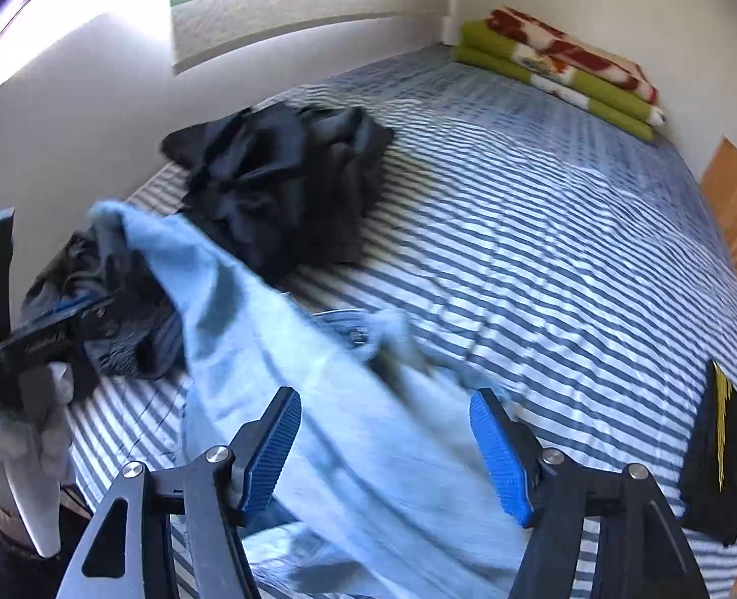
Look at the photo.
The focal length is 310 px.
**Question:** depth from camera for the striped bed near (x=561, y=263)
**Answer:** 381 mm.

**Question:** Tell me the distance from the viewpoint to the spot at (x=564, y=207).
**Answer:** 454 mm.

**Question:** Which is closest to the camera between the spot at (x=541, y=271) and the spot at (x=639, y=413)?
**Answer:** The spot at (x=639, y=413).

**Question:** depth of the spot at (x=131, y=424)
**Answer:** 270 mm.

